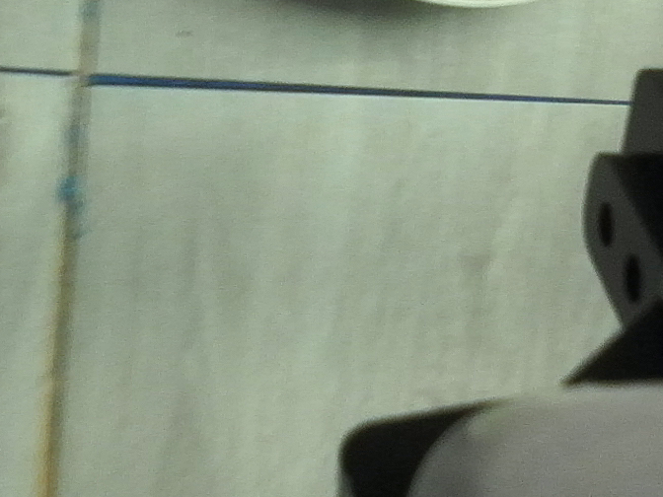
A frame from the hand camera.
Q1. How far is the spot at pixel x=280, y=33 from where the picture was taken?
A. 14.6 inches
B. 29.8 inches
A1. A.

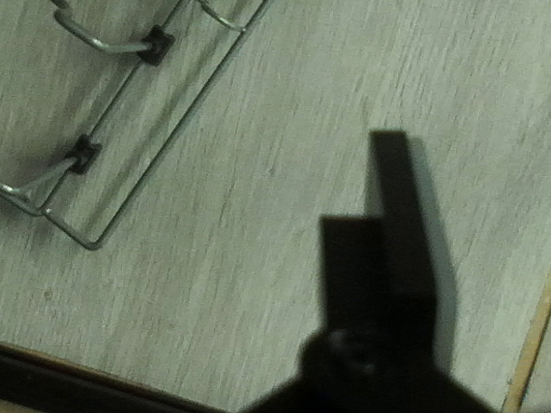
Q2. How far is the spot at pixel x=200, y=305 from where the picture was taken?
A. 30.4 inches
B. 20.5 inches
A2. B.

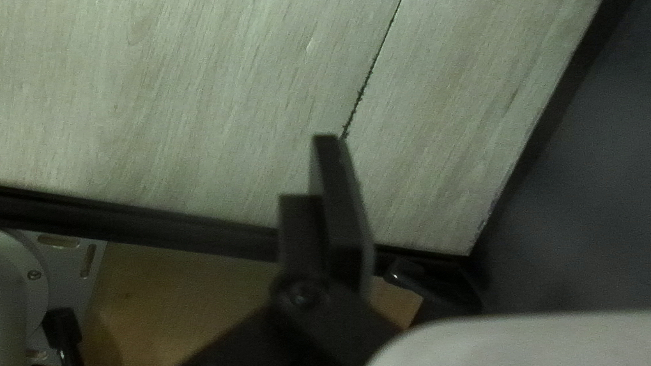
Q3. How far is the spot at pixel x=466, y=176 from where the picture was taken?
A. 12.7 inches
B. 22.2 inches
A3. B.

